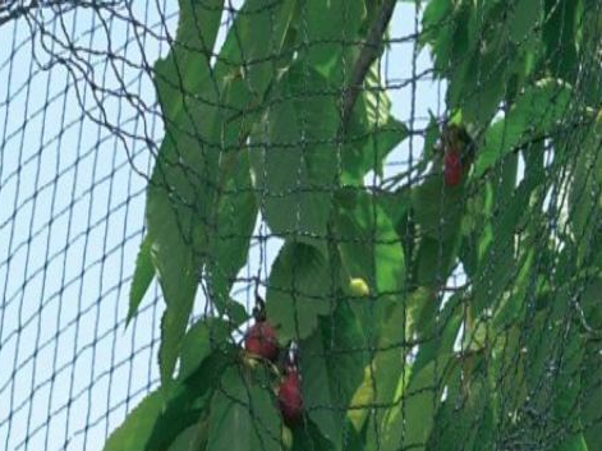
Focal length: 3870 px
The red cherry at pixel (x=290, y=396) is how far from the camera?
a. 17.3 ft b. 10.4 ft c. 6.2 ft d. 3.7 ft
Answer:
c.
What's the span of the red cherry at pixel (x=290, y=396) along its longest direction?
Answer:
0.1 ft.
